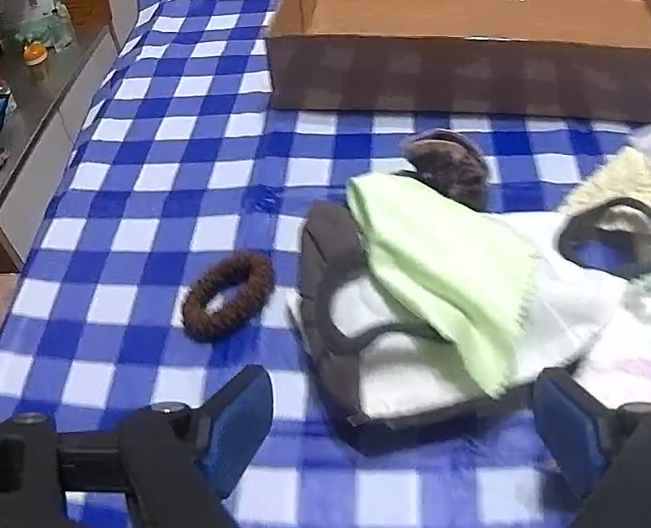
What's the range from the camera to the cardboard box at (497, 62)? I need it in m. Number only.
0.401
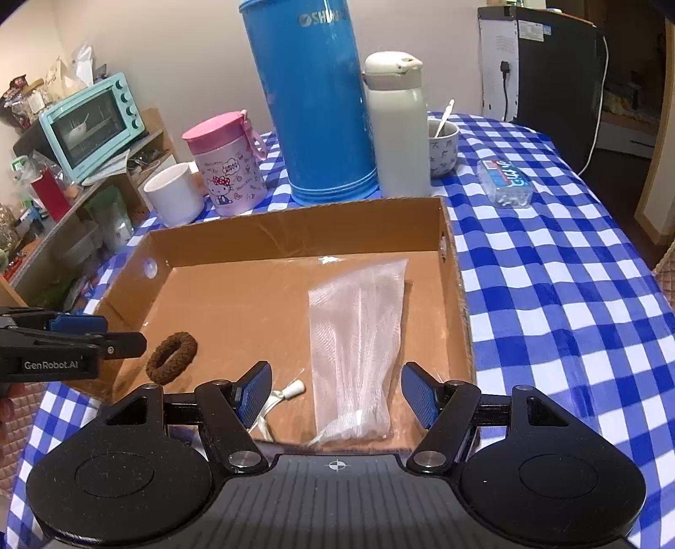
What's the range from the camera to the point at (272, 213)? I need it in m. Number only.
0.301
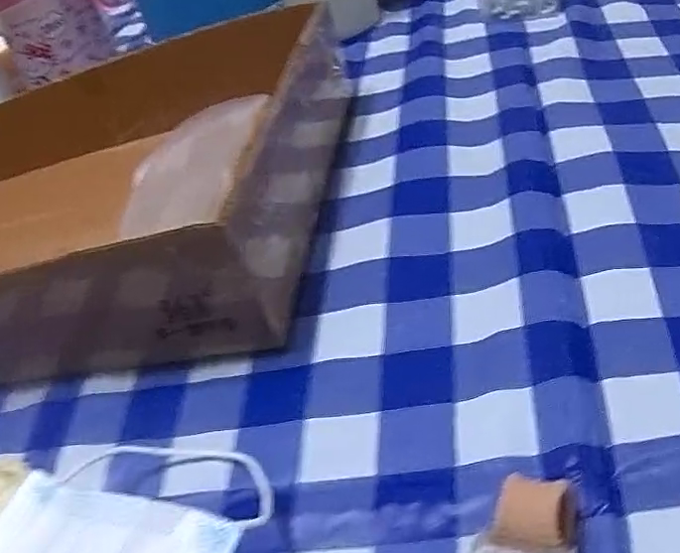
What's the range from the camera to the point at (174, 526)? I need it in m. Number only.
0.202
